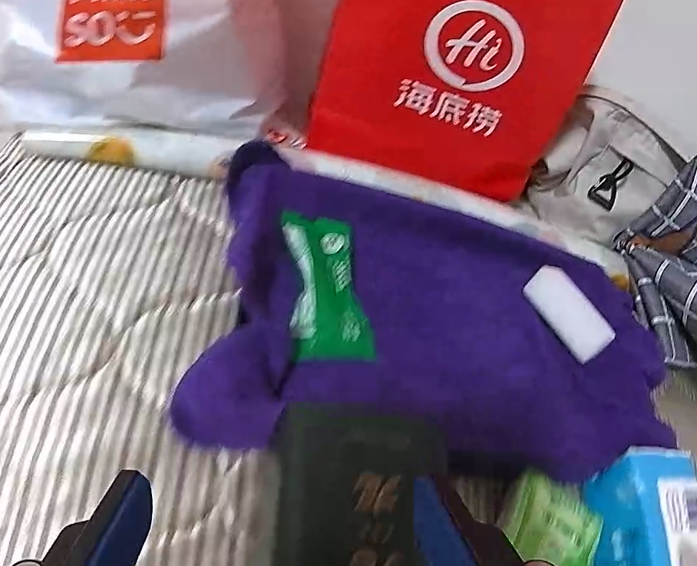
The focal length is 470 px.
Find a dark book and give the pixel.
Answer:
(356, 546)

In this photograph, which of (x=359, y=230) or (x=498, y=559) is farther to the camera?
(x=359, y=230)

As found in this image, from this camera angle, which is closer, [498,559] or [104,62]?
[498,559]

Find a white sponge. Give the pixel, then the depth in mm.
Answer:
(567, 312), 354 mm

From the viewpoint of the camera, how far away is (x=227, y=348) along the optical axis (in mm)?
230

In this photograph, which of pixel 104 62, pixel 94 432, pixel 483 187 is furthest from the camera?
pixel 483 187

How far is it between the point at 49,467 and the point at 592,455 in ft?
1.065

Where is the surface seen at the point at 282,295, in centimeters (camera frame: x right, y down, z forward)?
(-4.2, 0.8, 29.9)

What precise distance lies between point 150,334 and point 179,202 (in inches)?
4.99

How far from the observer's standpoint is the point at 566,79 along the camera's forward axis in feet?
1.218

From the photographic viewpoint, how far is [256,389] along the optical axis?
0.224 m

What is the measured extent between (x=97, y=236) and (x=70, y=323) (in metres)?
0.077

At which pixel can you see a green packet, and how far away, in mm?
(329, 293), 309 mm

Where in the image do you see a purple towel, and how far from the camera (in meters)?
(444,347), 0.323 meters

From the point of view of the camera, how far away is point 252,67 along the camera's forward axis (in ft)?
1.125

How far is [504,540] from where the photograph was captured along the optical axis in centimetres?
8.1

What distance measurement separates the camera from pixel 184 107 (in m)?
0.337

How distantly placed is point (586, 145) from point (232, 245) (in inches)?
14.86

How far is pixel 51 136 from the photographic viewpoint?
32.0 centimetres

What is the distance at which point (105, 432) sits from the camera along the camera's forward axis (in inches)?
8.50

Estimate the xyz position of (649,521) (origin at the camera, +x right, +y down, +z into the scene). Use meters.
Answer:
(0.192, 0.133, 0.220)
